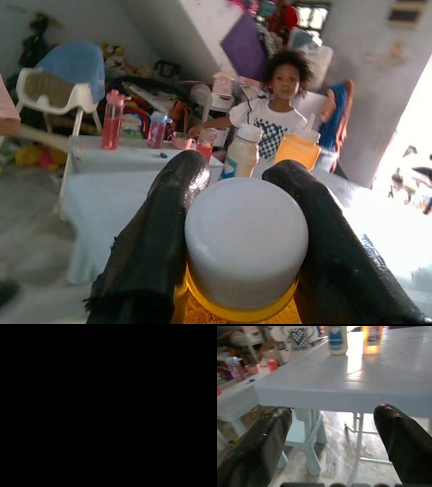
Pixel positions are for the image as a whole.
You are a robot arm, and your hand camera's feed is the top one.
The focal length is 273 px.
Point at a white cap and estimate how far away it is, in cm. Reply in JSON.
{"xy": [246, 239], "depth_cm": 6.0}
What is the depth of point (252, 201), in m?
0.067
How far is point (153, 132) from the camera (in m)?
1.305
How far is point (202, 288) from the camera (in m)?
0.063
